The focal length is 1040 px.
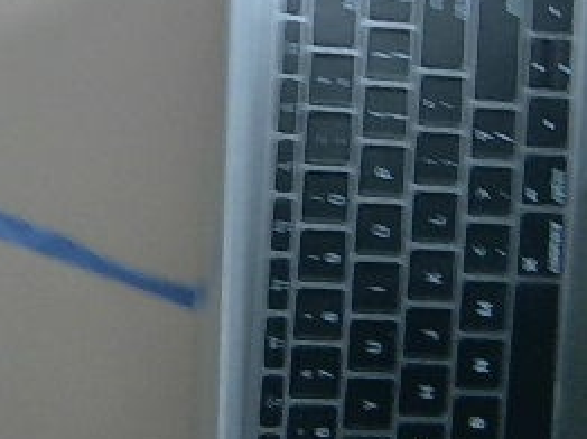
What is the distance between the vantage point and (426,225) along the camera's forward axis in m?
0.313

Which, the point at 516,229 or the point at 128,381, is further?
the point at 128,381

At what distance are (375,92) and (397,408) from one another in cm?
9.3

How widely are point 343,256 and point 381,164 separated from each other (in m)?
0.029

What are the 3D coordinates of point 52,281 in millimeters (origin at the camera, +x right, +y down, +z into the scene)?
(-84, 22, 364)

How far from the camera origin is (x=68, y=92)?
13.84 inches

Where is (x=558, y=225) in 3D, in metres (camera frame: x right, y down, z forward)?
(0.077, 0.001, 0.321)

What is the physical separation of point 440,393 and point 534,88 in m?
0.093

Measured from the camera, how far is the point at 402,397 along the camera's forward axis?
321 mm

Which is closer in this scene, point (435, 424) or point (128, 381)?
point (435, 424)

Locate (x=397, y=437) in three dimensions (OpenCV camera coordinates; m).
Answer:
(0.030, 0.063, 0.322)

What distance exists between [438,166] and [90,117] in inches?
4.76

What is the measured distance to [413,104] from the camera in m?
0.305

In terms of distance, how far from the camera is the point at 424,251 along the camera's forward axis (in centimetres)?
31.4

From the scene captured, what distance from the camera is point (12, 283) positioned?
36.2cm

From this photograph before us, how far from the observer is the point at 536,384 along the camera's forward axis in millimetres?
328

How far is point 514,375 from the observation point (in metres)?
0.326

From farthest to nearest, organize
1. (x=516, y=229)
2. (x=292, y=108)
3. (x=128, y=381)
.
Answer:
(x=128, y=381) > (x=516, y=229) > (x=292, y=108)

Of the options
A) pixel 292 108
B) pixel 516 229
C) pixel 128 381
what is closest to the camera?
pixel 292 108

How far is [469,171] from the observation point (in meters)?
0.312

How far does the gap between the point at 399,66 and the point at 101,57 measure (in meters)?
0.108

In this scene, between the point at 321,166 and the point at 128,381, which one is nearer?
the point at 321,166

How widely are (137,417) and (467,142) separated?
6.14 inches
